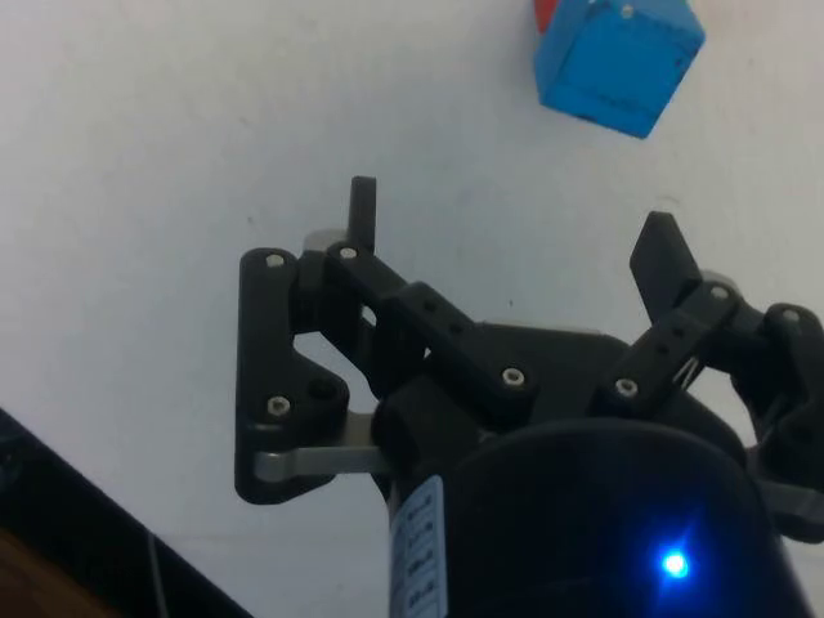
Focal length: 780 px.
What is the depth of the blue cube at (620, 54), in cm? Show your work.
Actual size: about 6.3 cm
Opposite edges: (547, 29), (682, 76)
Size in pixels = sqrt((682 - 547)^2 + (76 - 29)^2) = 143 px
Distance from the camera = focal length * actual size / size in pixels = 780 * 6.3 / 143 = 34.4 cm
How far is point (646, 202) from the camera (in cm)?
47.5
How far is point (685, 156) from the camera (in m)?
0.453
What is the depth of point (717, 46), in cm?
40.9
